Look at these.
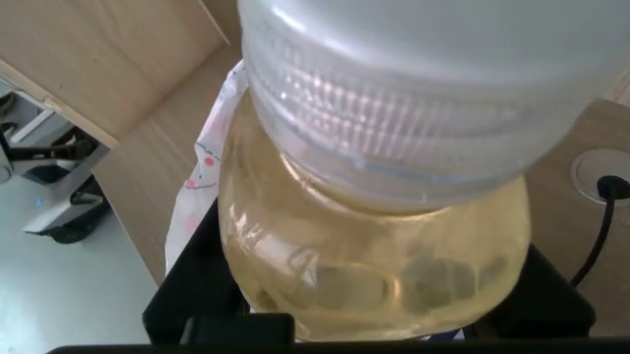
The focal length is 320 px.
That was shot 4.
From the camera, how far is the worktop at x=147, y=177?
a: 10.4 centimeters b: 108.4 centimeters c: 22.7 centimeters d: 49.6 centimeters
d: 49.6 centimeters
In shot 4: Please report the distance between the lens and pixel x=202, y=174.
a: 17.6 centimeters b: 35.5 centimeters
b: 35.5 centimeters
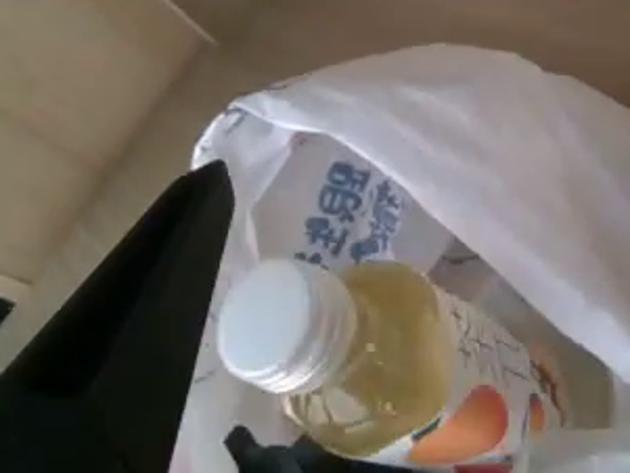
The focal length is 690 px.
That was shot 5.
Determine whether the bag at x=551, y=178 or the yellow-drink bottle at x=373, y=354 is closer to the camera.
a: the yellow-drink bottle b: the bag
a: the yellow-drink bottle
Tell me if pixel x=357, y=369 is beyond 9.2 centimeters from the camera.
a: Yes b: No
a: Yes
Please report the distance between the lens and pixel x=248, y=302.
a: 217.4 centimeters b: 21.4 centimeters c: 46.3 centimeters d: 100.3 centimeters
b: 21.4 centimeters
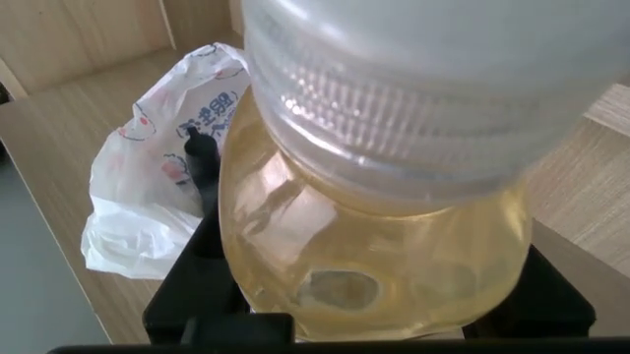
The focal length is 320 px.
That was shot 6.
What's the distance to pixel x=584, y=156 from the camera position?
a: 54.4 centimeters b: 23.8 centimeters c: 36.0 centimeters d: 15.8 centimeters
c: 36.0 centimeters
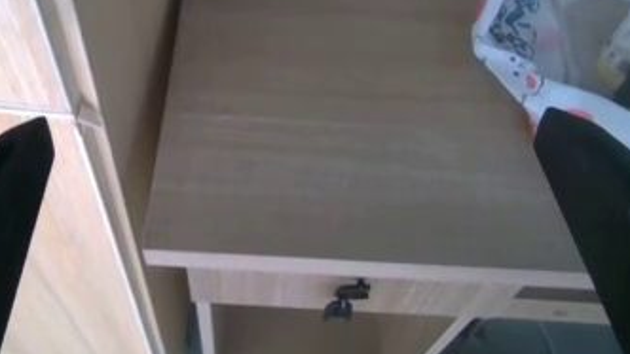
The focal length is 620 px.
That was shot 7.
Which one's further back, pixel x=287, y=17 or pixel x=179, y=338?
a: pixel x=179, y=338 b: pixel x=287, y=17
a: pixel x=179, y=338
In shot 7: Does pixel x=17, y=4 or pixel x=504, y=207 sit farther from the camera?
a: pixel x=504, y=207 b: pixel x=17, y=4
a: pixel x=504, y=207
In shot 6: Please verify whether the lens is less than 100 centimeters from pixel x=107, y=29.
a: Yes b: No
a: Yes
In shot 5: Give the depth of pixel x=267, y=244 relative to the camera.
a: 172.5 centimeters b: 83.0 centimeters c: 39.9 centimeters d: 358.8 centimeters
c: 39.9 centimeters
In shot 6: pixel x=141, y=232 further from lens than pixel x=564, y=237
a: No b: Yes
a: No
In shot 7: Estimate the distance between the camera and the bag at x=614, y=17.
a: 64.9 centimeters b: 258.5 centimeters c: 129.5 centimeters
a: 64.9 centimeters
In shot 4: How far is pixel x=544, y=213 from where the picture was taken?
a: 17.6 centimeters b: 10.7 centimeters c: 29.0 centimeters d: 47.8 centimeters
c: 29.0 centimeters
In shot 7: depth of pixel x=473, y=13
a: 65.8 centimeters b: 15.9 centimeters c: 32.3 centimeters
a: 65.8 centimeters
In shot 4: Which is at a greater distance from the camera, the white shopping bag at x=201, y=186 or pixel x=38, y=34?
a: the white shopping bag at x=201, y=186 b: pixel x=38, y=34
b: pixel x=38, y=34
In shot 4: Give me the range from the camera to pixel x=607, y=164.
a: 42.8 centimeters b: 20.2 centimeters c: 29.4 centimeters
c: 29.4 centimeters
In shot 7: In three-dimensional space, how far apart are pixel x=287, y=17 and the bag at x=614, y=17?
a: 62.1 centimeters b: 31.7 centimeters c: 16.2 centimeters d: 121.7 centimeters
b: 31.7 centimeters
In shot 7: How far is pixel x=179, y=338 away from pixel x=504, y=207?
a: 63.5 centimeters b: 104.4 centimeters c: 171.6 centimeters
a: 63.5 centimeters
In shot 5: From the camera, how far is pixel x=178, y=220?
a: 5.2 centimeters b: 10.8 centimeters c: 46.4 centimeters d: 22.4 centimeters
b: 10.8 centimeters
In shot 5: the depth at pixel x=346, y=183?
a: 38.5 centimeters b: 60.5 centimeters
a: 38.5 centimeters
